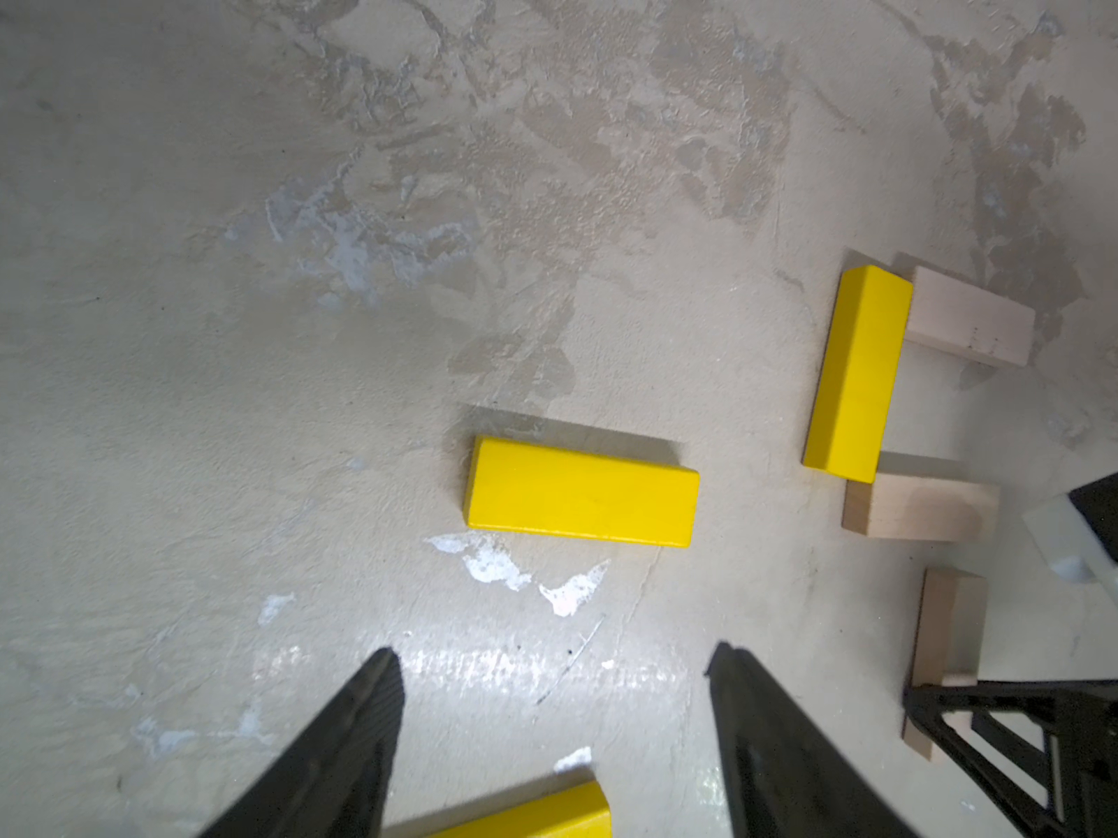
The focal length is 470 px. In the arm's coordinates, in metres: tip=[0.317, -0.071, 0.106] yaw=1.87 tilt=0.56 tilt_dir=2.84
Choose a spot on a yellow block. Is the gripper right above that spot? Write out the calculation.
Yellow block: pixel (540, 490)
Where the gripper would land: (493, 544)
Gap right in the image ≈ 0.014 m
Gap up in the image ≈ 0.022 m
Image right, in the arm's axes = (cos(yaw), sin(yaw)) = (cos(1.87), sin(1.87)) = (-0.295, 0.956)
Image up, in the arm's axes = (-sin(yaw), cos(yaw)) = (-0.956, -0.295)
Move = gap right × image right + gap up × image up = 0.014 × (-0.295, 0.956) + 0.022 × (-0.956, -0.295) = (-0.025, 0.007) m
Goal = tip + move = (0.317, -0.071) + (-0.025, 0.007) = (0.292, -0.064) m
Distance to move = √((-0.025)² + 0.007²) = 0.026 m
Lined up (within 0.02 m)? 0.026 ≥ 0.02, so no
